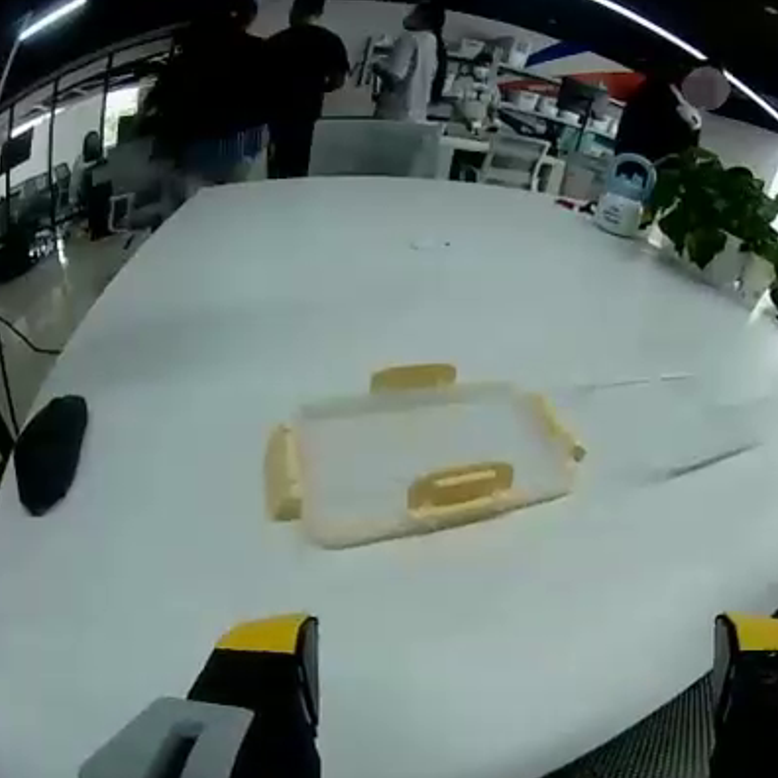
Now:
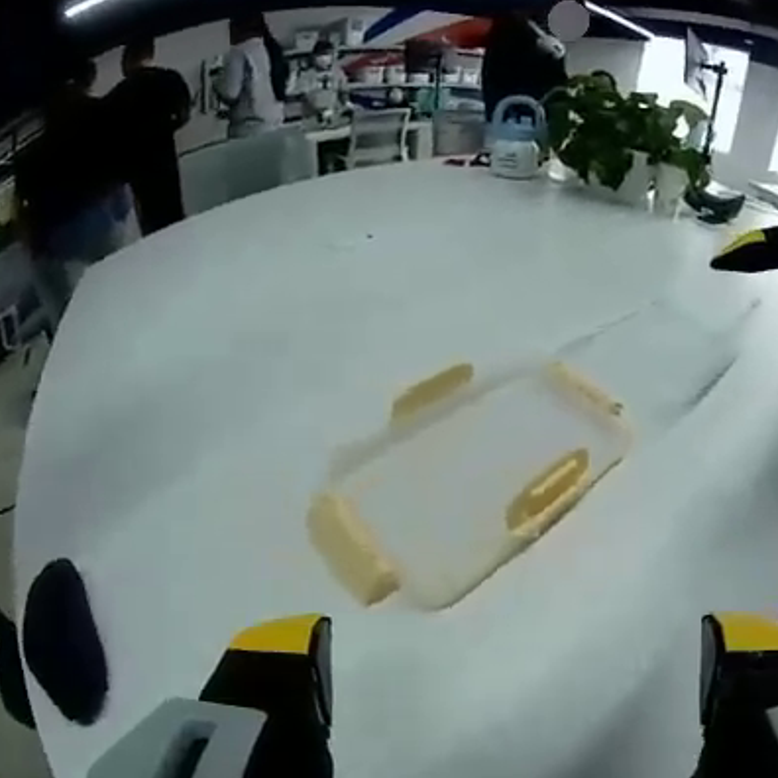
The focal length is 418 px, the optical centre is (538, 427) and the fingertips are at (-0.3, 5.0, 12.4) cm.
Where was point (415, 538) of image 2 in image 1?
[336, 487]
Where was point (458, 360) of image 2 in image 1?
[445, 360]
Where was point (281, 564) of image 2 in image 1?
[230, 465]
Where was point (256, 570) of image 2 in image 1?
[211, 462]
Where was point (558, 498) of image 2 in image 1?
[470, 501]
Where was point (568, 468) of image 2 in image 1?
[483, 476]
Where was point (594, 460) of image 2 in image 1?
[524, 484]
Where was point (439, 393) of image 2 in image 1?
[418, 383]
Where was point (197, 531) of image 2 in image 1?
[186, 419]
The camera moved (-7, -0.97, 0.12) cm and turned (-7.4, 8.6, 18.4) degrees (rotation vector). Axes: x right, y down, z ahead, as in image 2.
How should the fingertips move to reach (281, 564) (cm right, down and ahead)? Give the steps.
Same point in image 1: (230, 465)
Lens distortion: too large to triangulate
Depth by eye ≈ 17.9 cm
Right of the camera ≈ -13.4 cm
Down from the camera ≈ 7.2 cm
Offset = (right, down, depth) - fingertips = (-13.4, 7.2, 17.9) - (-0.3, 5.0, 12.4) = (-13.1, 2.2, 5.5) cm
Is that point where the fingertips would close? no
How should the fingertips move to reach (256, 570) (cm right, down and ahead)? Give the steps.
Same point in image 1: (211, 462)
Lens distortion: too large to triangulate
Depth by eye ≈ 17.3 cm
Right of the camera ≈ -14.8 cm
Down from the camera ≈ 7.6 cm
Offset = (right, down, depth) - fingertips = (-14.8, 7.6, 17.3) - (-0.3, 5.0, 12.4) = (-14.5, 2.6, 4.9) cm
Is that point where the fingertips would close? no
